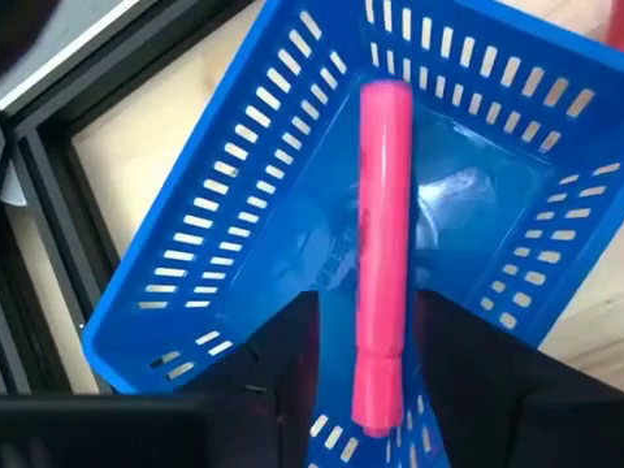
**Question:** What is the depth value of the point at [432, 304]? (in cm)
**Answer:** That's 9.4 cm.

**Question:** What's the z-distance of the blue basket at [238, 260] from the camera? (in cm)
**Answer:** Looks like 17.7 cm.

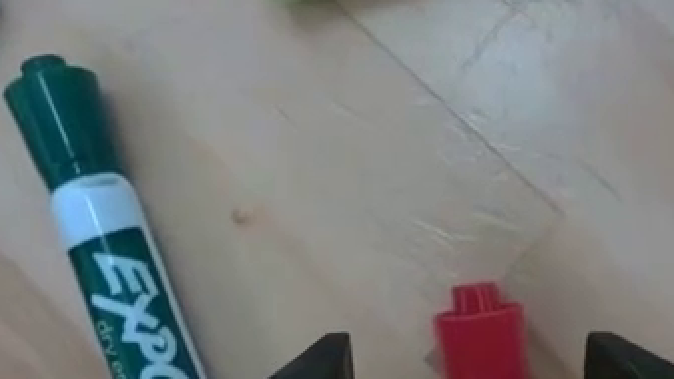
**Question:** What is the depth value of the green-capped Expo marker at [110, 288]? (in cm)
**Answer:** That's 13.3 cm.

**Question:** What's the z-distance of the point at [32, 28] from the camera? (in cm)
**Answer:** Looks like 16.1 cm.

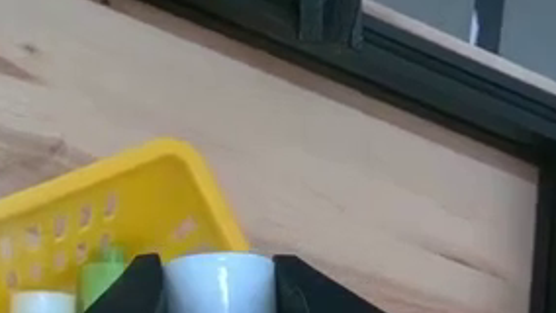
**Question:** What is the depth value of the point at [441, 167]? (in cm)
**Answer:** That's 25.8 cm.

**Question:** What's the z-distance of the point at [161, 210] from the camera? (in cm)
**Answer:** Looks like 16.6 cm.

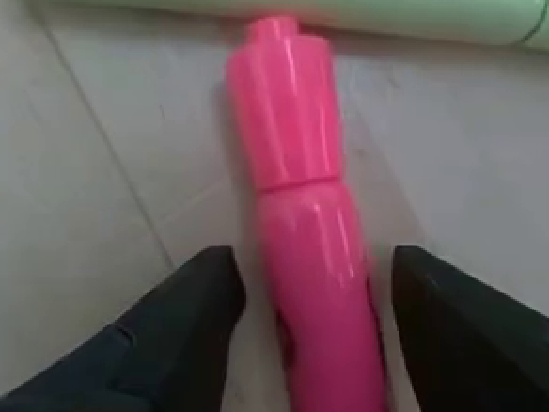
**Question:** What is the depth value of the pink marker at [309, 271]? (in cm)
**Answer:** That's 9.2 cm.

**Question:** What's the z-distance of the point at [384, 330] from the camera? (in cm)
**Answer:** Looks like 10.7 cm.

